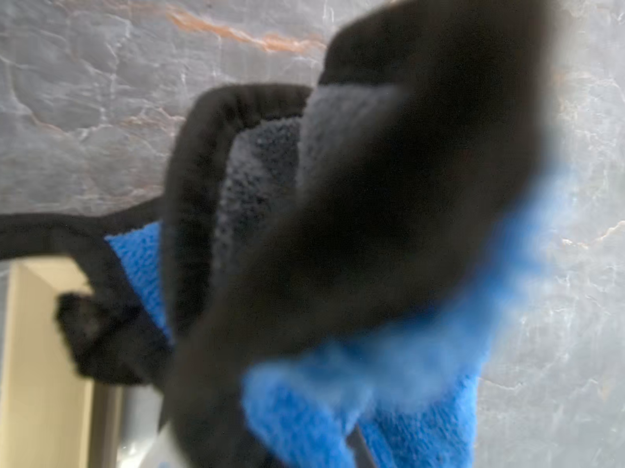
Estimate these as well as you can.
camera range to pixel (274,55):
10.4 cm
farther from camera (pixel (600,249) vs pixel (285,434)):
Pixel (600,249)
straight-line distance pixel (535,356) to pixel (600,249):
10.8 cm
